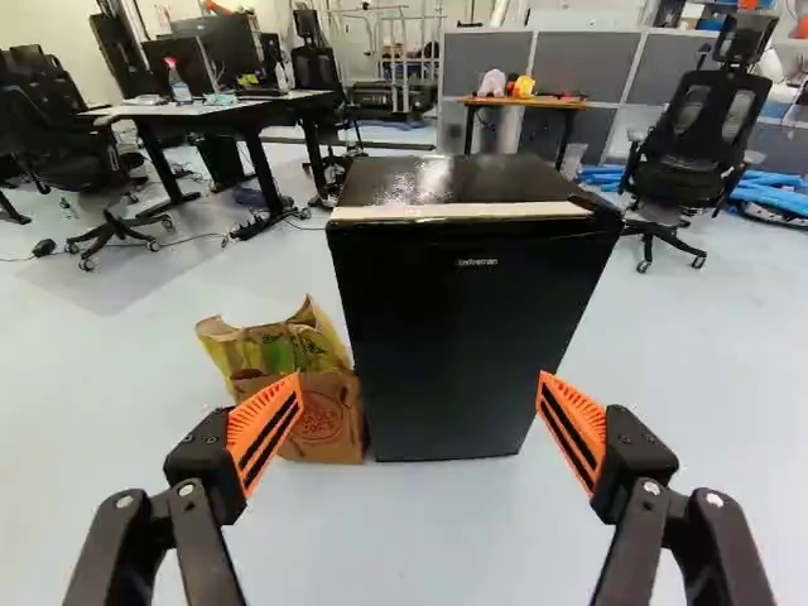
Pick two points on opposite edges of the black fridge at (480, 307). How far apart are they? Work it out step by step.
True size ≈ 43.7 cm
Edge pixels: (343, 309), (585, 306)
Size in the image = sqrt((585 - 343)^2 + (309 - 306)^2) = 242 px
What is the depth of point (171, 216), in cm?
241.2
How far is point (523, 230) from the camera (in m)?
0.459
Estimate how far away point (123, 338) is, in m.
1.343
